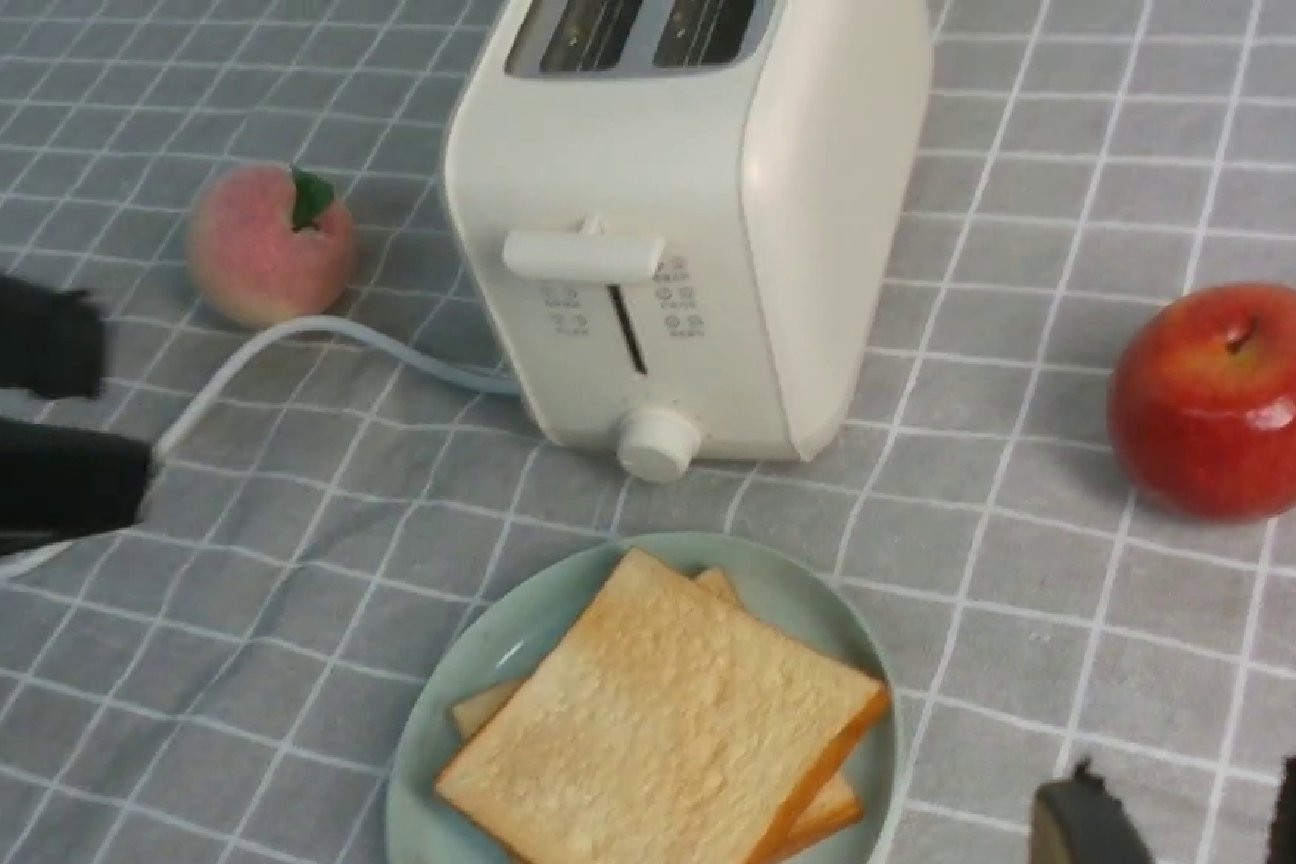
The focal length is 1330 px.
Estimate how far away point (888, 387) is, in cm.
55.8
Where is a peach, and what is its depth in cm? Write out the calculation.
Position in the image: (270, 242)
Opposite edges: (189, 262), (352, 221)
Apparent span = √((352 - 189)² + (262 - 221)²) = 168 px
Physical span ≈ 7.9 cm
Distance = focal length × physical span / apparent span = 1330 × 7.9 / 168 = 62.5 cm
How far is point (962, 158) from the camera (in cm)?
62.0
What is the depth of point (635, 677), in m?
0.471
